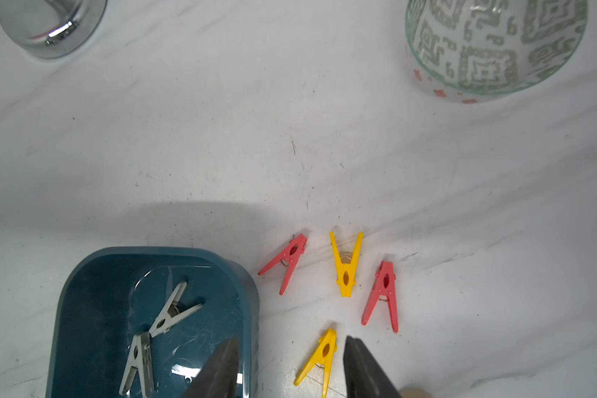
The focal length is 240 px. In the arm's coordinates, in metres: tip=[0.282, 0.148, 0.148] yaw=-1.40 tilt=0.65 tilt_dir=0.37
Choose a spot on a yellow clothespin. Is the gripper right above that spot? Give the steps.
Yellow clothespin: at (319, 359)
Going straight down, the gripper lands at: (315, 298)
Gap right in the picture ≈ 0.004 m
Gap up in the picture ≈ -0.046 m
Picture right, in the arm's axes = (cos(yaw), sin(yaw)) = (cos(-1.40), sin(-1.40)) = (0.170, -0.985)
Picture up, in the arm's axes = (-sin(yaw), cos(yaw)) = (0.985, 0.170)
Move = gap right × picture right + gap up × picture up = 0.004 × (0.170, -0.985) + (-0.046) × (0.985, 0.170) = (-0.045, -0.012) m
Goal = tip + move = (0.282, 0.148) + (-0.045, -0.012) = (0.237, 0.136) m
Distance to move = √((-0.045)² + (-0.012)²) = 0.047 m
Lined up (within 0.02 m)? 0.047 ≥ 0.02, so no
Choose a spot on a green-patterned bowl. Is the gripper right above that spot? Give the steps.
Green-patterned bowl: at (495, 48)
Going straight down, the gripper lands at: (315, 298)
Gap right in the picture ≈ 0.164 m
Gap up in the picture ≈ 0.208 m
Picture right, in the arm's axes = (cos(yaw), sin(yaw)) = (cos(-1.40), sin(-1.40)) = (0.170, -0.985)
Picture up, in the arm's axes = (-sin(yaw), cos(yaw)) = (0.985, 0.170)
Move = gap right × picture right + gap up × picture up = 0.164 × (0.170, -0.985) + 0.208 × (0.985, 0.170) = (0.233, -0.126) m
Goal = tip + move = (0.282, 0.148) + (0.233, -0.126) = (0.515, 0.022) m
Distance to move = √(0.233² + (-0.126)²) = 0.265 m
Lined up (within 0.02 m)? 0.265 ≥ 0.02, so no
